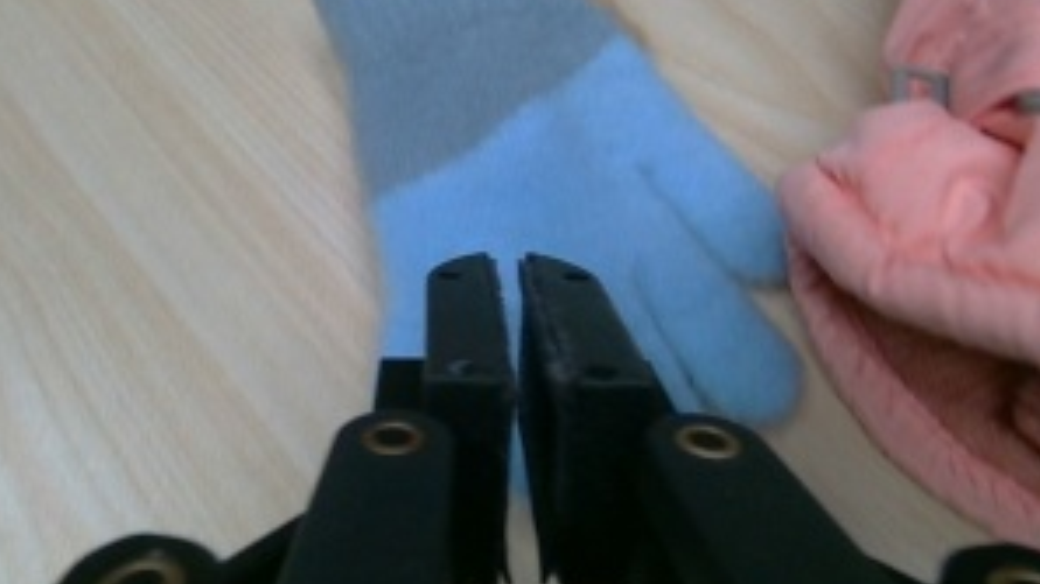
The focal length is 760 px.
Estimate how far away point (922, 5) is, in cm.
14.1
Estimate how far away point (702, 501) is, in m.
0.060
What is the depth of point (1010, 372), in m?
0.117
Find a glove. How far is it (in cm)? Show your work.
Position in the image: (537, 152)
Opposite edges: (371, 215), (722, 149)
Size in the image = sqrt((722 - 371)^2 + (215 - 149)^2) = 357 px
Real size: about 7.3 cm
Distance = focal length * real size / size in the image = 760 * 7.3 / 357 = 15.5 cm
